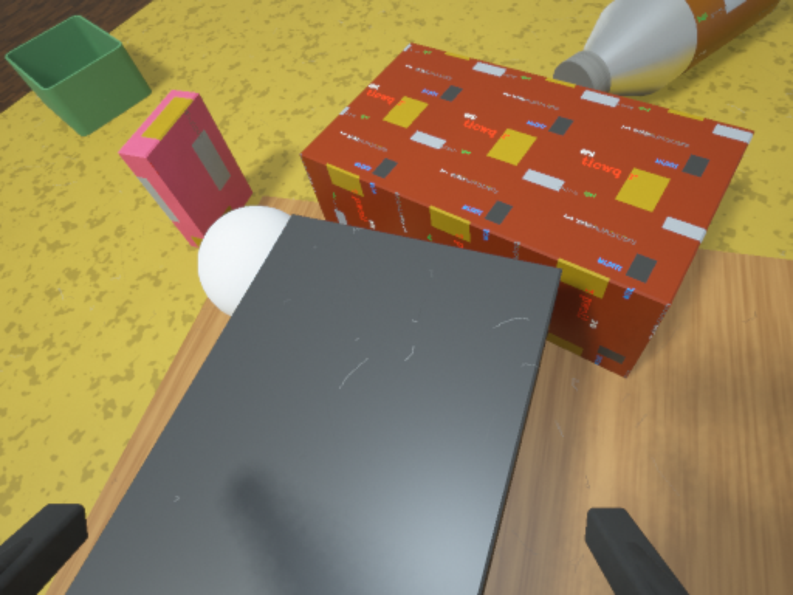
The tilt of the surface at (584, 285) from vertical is 0°.
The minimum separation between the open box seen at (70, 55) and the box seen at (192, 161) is 140 mm.
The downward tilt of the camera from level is 57°.
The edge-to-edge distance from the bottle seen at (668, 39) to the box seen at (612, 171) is 37 mm.
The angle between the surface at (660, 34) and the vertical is 40°.
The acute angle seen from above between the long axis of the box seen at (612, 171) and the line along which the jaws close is 34°.
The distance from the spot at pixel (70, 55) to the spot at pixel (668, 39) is 434 mm.
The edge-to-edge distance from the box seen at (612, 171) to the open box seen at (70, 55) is 220 mm.
